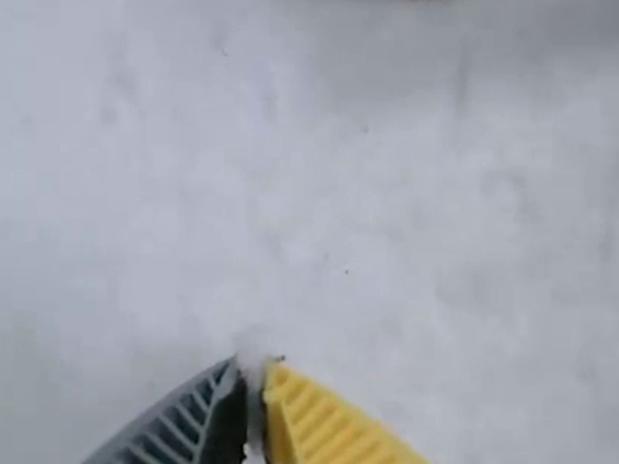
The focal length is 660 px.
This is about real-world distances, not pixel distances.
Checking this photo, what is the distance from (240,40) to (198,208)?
50mm

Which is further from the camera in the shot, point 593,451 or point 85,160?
point 85,160

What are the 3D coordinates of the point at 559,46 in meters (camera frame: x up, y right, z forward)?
(0.045, 0.060, 0.164)

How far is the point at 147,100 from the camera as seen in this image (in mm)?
189

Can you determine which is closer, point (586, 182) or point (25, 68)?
point (586, 182)

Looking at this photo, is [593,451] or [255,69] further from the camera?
[255,69]

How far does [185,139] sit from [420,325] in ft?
0.268

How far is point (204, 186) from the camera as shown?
175mm

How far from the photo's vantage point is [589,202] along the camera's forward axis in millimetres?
149

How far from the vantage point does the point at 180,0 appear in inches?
7.78

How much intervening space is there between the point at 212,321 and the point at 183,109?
6.2 cm

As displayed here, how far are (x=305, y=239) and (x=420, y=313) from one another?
3.4 centimetres

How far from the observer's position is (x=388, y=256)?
156mm

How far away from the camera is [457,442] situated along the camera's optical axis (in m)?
0.140

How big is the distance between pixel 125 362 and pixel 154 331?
0.035 ft

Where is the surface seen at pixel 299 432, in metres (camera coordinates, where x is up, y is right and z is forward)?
(-0.033, -0.002, 0.108)

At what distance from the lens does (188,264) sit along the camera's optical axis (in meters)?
0.169

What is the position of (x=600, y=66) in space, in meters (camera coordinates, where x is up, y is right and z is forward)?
(0.039, 0.069, 0.160)

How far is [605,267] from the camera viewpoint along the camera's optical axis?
0.472 ft

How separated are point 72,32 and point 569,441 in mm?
178

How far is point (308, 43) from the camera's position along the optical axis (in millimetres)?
181
